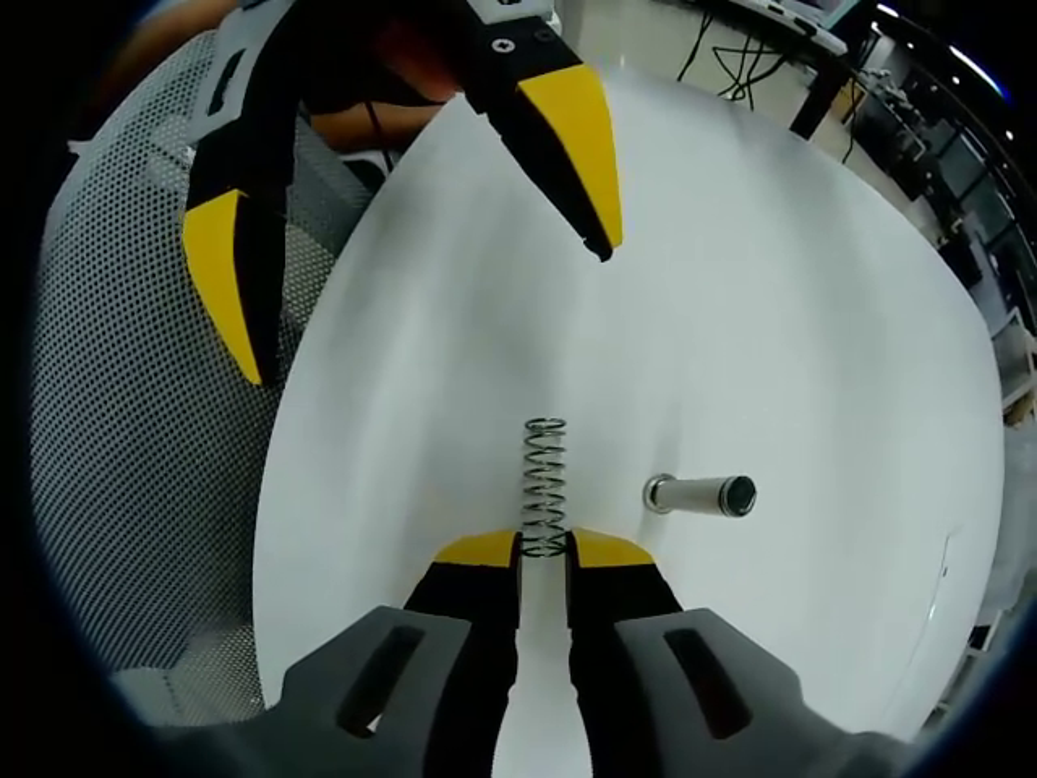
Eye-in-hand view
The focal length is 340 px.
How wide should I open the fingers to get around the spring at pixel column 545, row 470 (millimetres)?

16 millimetres, roughly.

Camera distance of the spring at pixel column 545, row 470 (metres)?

That's 0.131 metres.

